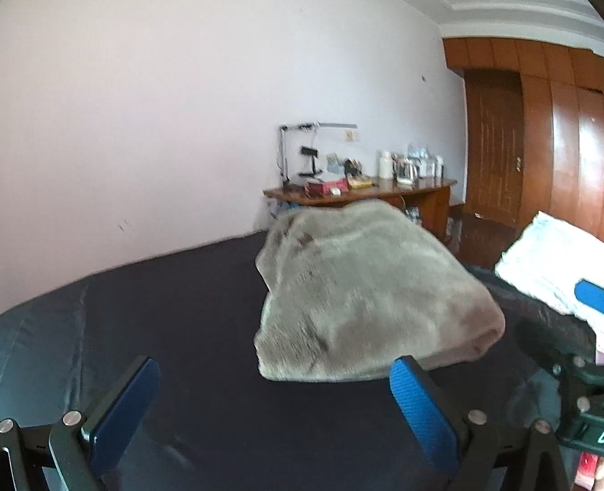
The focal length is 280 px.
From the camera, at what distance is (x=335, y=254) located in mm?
289

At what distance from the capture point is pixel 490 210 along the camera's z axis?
3284mm

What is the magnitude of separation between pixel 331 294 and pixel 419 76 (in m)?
3.188

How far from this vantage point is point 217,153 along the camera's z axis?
1565mm

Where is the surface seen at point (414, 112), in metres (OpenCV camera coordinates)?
(1.188, -1.401, 2.495)

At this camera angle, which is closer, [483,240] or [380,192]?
[380,192]

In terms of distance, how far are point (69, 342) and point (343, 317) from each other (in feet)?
1.260

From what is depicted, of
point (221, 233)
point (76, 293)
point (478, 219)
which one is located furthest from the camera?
point (478, 219)

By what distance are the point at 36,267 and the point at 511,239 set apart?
14.688 ft

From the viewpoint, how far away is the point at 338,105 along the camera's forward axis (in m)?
1.956

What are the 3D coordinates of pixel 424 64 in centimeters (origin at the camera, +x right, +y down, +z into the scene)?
(142.4, -208.4, 244.8)

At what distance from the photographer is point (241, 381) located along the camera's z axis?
0.251m

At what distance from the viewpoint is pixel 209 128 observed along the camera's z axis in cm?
149.0

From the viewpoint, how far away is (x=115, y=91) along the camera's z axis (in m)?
1.105

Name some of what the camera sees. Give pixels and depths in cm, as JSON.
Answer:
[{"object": "dark bedsheet", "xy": [199, 312], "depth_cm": 36.7}]

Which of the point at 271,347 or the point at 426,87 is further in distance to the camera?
the point at 426,87

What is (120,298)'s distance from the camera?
15.62 inches

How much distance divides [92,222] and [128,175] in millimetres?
341
